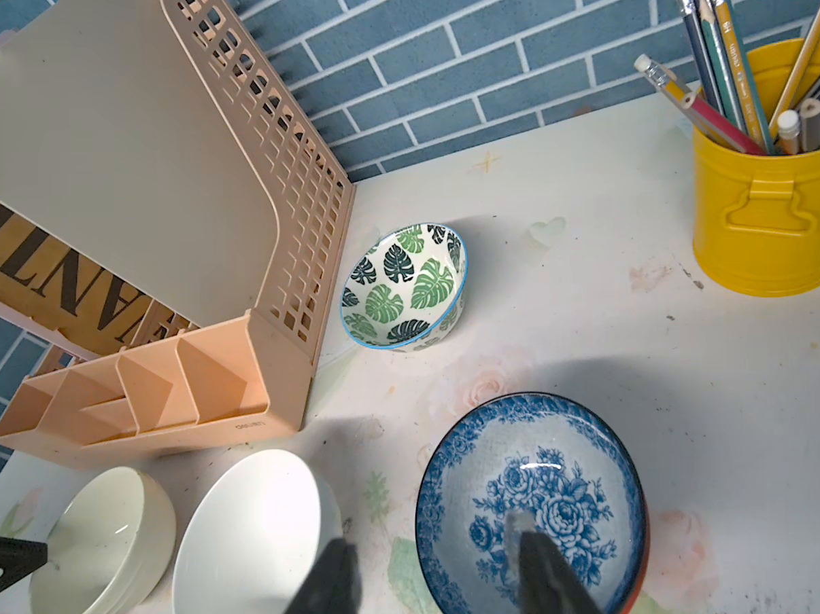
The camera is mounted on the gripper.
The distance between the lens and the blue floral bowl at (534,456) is 11.1 inches.
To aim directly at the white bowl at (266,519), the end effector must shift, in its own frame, down.
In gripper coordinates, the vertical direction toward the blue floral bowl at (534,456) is down.
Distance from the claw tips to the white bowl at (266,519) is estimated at 11.9 inches.
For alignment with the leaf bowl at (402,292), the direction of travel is left.
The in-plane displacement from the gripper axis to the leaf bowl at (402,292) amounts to 1.0 inches left and 4.5 inches down.
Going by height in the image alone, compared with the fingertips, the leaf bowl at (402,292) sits higher.
